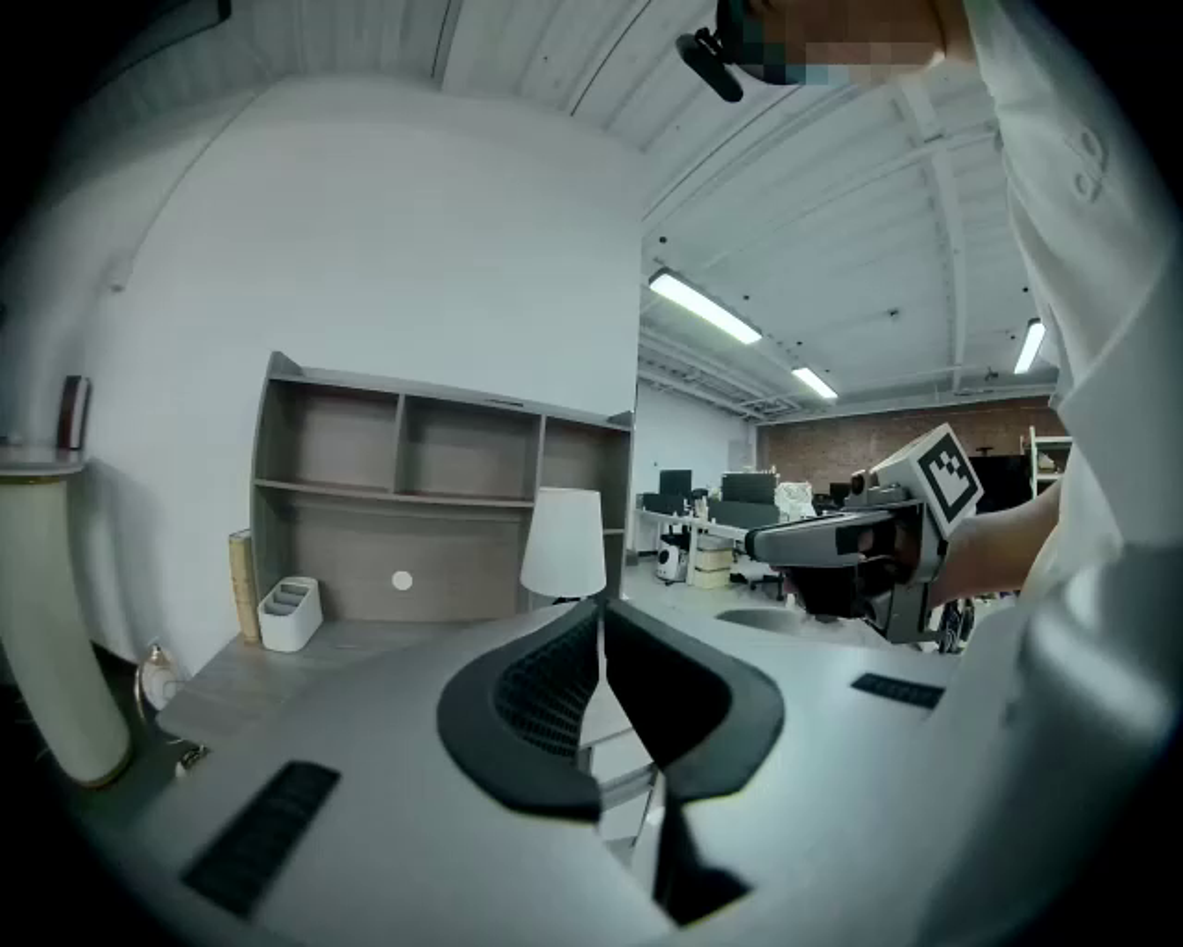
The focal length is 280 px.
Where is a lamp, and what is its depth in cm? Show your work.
Pixel: (564, 544)
Edge pixels: (527, 542), (603, 542)
Apparent size = 603 - 527 = 76 px
Real size ≈ 13.2 cm
Depth = focal length × real size / apparent size = 280 × 13.2 / 76 = 48.6 cm
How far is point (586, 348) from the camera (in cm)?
87.0
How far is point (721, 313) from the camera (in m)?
2.177
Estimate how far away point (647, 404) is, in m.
5.036
